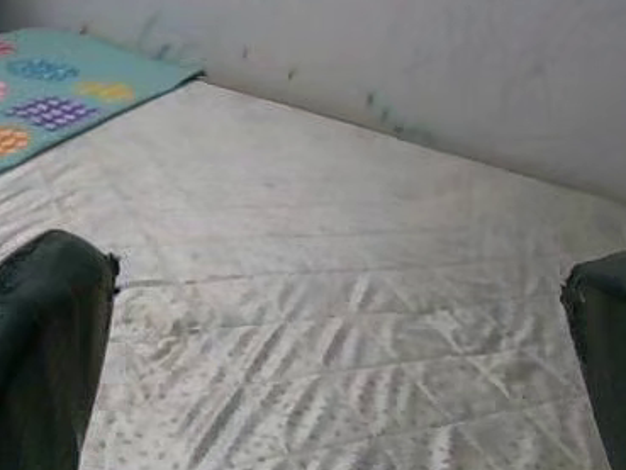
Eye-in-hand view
pixel (189, 160) depth estimate: 108.6 cm
deeper object, pixel (297, 391) vs pixel (85, 99): pixel (85, 99)
pixel (224, 418) z-depth: 60.8 cm
distance from camera to pixel (31, 150): 99.5 cm
pixel (92, 139) camera distance: 107.4 cm
